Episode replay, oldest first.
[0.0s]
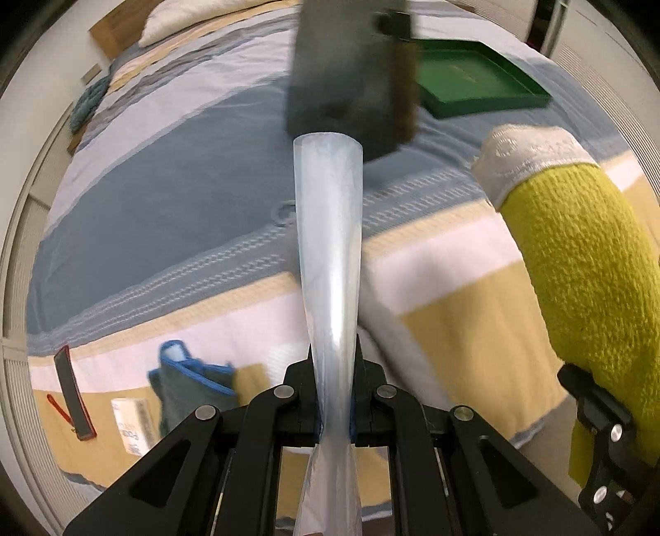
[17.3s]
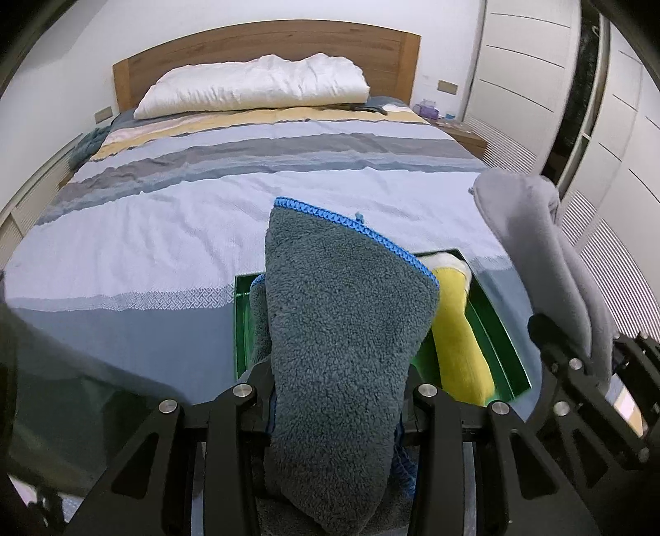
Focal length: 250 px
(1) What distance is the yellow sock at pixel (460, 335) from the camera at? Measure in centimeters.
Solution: 21.3
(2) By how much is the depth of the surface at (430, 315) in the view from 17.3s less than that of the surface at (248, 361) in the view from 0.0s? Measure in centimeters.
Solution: 10.9
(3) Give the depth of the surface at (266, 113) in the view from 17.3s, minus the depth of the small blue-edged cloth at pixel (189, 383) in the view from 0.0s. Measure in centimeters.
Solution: 62.5
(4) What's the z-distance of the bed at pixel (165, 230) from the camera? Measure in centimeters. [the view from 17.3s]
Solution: 34.2
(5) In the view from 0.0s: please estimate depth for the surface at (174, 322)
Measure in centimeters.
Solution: 21.9
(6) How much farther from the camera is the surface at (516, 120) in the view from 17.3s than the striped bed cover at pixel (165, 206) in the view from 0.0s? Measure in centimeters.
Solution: 68.6
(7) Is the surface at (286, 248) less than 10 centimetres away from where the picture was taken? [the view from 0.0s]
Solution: No.
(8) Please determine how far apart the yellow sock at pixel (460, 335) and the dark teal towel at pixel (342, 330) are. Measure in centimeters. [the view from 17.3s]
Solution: 18.1
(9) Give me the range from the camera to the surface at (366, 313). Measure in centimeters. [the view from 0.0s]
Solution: 19.3
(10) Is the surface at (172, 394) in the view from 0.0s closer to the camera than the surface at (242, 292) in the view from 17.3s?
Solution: Yes.
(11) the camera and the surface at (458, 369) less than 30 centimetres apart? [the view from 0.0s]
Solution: Yes.
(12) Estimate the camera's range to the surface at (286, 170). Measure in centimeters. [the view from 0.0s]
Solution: 24.8
